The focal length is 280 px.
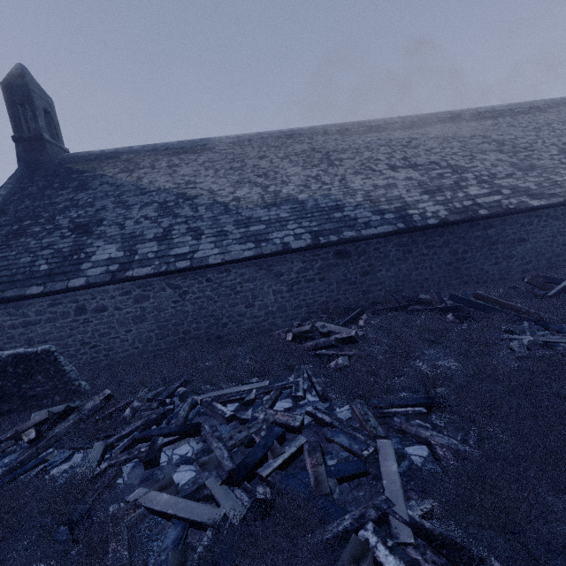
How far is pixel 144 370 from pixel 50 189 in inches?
373

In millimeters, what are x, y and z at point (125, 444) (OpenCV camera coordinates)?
(-2586, 2644, 4637)

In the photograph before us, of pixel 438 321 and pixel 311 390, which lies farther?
pixel 438 321

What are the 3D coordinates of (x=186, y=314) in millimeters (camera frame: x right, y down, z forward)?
(-3082, 999, 9008)

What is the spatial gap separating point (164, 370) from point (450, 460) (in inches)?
253

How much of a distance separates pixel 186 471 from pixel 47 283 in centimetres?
758

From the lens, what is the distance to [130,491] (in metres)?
3.81

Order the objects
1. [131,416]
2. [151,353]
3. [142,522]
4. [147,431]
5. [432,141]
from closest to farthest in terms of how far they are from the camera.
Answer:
[142,522]
[147,431]
[131,416]
[151,353]
[432,141]

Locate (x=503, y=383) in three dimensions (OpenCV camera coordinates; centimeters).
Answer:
(344, 157, 441)

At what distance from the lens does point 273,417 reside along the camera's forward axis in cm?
470

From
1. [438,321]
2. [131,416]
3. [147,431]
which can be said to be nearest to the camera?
[147,431]

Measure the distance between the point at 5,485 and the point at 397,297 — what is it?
10.2 m

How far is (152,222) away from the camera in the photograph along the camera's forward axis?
10.1 meters

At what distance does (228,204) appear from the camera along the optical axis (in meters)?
10.7

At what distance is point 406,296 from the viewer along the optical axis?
9.52m

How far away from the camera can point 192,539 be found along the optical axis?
9.82ft

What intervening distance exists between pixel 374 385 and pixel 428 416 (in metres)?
0.96

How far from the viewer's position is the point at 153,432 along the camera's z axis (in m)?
4.82

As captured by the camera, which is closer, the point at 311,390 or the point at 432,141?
the point at 311,390

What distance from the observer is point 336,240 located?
932 centimetres

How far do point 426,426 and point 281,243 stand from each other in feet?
21.7

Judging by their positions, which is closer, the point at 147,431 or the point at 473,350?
the point at 147,431

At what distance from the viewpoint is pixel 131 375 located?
295 inches
